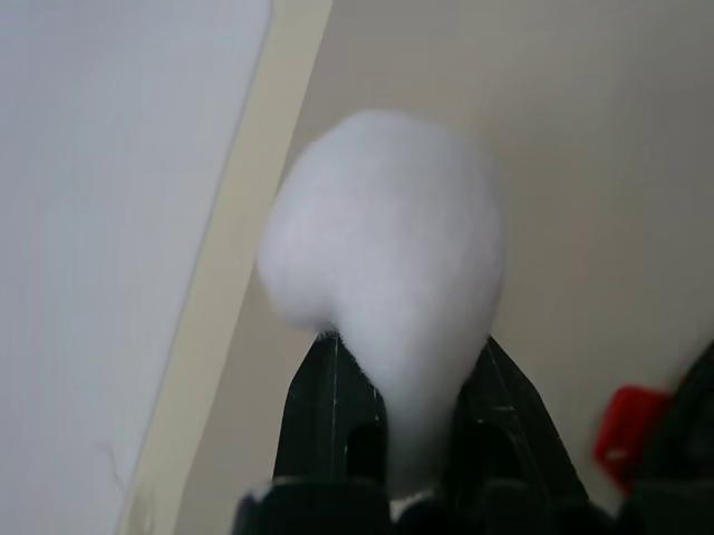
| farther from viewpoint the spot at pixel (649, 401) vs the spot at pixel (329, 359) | The spot at pixel (649, 401). |
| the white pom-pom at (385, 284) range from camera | 62 millimetres. |
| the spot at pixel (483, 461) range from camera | 60 millimetres. |
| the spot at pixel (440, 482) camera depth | 68 millimetres. |
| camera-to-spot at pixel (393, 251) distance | 61 millimetres. |
